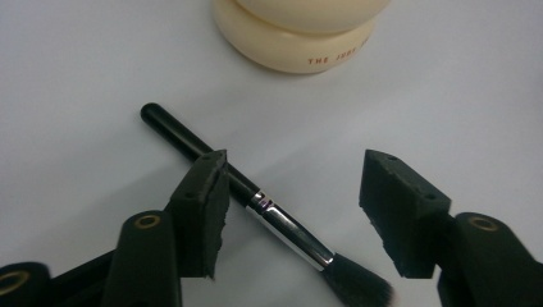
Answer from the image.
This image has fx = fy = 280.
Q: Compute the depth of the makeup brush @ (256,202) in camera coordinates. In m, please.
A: roughly 0.13 m
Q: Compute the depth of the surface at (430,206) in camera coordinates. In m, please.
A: roughly 0.07 m
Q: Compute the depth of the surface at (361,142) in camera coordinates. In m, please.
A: roughly 0.16 m
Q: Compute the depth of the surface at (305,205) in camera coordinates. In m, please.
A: roughly 0.15 m
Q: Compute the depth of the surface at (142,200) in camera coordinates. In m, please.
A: roughly 0.14 m
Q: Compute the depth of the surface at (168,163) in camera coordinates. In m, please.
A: roughly 0.14 m
